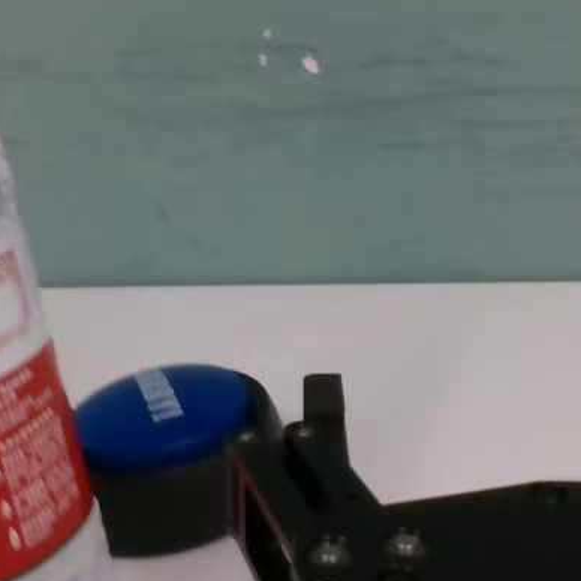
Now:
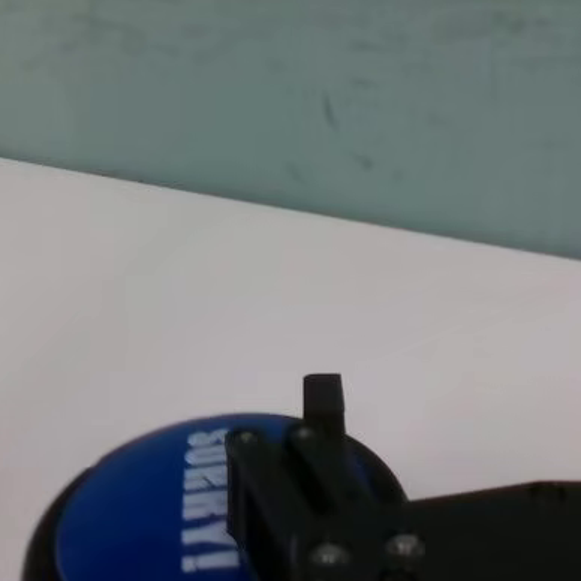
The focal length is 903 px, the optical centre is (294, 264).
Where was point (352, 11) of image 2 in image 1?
[169, 143]
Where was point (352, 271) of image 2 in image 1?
[197, 316]
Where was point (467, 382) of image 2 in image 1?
[288, 358]
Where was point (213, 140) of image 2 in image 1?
[73, 248]
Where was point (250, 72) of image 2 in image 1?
[98, 194]
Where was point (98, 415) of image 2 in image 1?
hidden
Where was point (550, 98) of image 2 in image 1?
[307, 182]
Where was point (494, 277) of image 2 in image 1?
[293, 303]
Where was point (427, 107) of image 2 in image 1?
[230, 199]
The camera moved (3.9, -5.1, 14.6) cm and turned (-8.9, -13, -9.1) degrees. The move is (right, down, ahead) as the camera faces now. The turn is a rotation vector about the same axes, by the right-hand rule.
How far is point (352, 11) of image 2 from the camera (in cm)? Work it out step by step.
Same point in image 1: (169, 143)
Lens distortion: small
Corrected for the turn = (169, 143) rotated by (8.9, 13, 9.1) degrees = (407, -6)
Shift in x = 407 - 352 = 55 px
Pixels from centre = 407 - 294 = 113 px
Depth = (focal length * move right - pixels from centre * move ahead) / shift = (903 * 3.9 - 113 * 14.6) / 55 = (3521.7 - 1649.8) / 55 = 1871.9 / 55 = 34.0 cm
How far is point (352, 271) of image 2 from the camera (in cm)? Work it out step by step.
Same point in image 1: (197, 316)
Lens distortion: small
Corrected for the turn = (197, 316) rotated by (8.9, 13, 9.1) degrees = (407, 176)
Shift in y = 176 - 271 = -95 px
Pixels from centre = 176 - 264 = -88 px
Depth = (focal length * move down - pixels from centre * move ahead) / shift = (903 * (-5.1) - (-88) * 14.6) / (-95) = (-4605.3 - (-1284.8)) / (-95) = -3320.5 / (-95) = 35.0 cm
